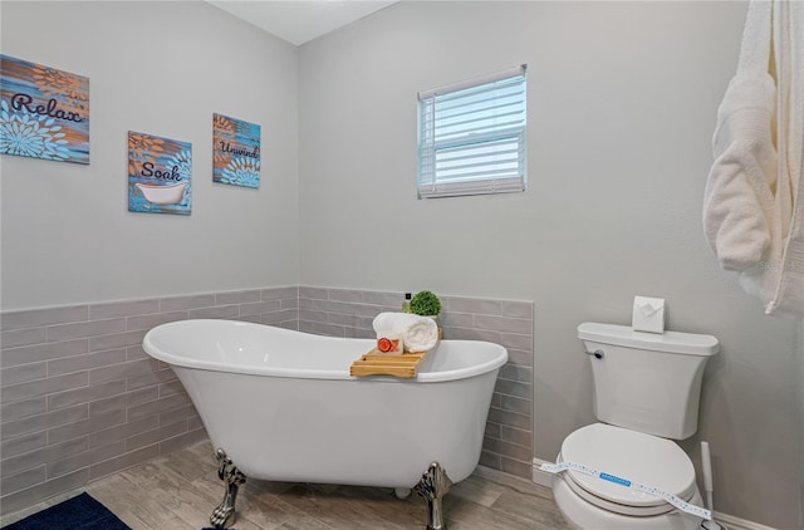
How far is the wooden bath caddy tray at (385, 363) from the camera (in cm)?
155.9
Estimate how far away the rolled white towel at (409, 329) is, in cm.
191.2
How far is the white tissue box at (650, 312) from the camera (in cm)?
172.4
